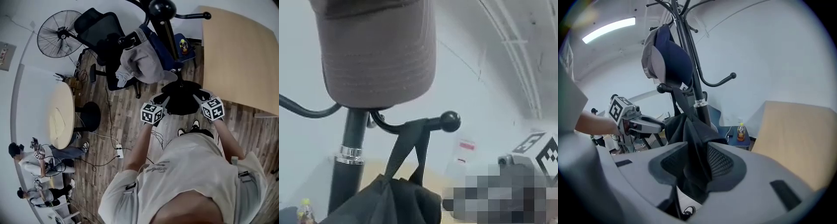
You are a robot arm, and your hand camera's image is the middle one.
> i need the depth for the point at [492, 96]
2.692 m
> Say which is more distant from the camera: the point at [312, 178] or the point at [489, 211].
the point at [312, 178]
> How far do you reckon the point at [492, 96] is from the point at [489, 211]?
2.797 m
